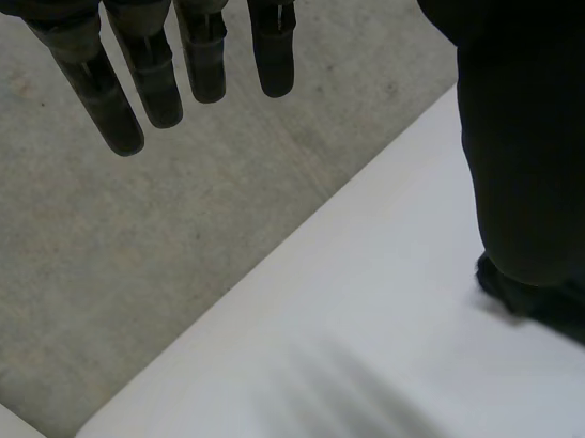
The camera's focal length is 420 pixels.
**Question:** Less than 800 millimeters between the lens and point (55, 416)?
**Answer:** Yep

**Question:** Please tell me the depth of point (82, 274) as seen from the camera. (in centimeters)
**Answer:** About 59.3 centimeters.

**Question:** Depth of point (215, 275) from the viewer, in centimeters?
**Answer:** Roughly 66.5 centimeters from the viewpoint.

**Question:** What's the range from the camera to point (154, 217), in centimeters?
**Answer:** I'd estimate 62.2 centimeters.

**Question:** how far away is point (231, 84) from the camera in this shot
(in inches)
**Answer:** That's 25.4 inches.

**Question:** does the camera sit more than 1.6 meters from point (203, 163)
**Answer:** Nope

